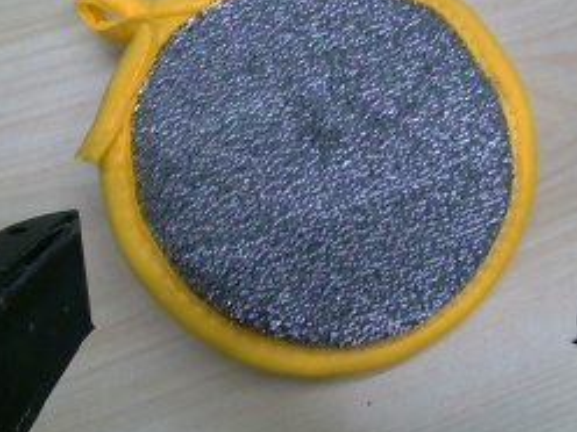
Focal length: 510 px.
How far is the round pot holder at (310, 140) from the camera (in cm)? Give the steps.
Actual span ≈ 12.8 cm
Edges: (101, 172), (534, 166)
Apparent span = √((534 - 101)² + (172 - 166)²) = 433 px
Depth = focal length · actual span / apparent span = 510 · 12.8 / 433 = 15.1 cm
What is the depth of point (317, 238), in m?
0.138
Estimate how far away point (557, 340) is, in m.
0.166
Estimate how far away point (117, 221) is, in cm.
14.1
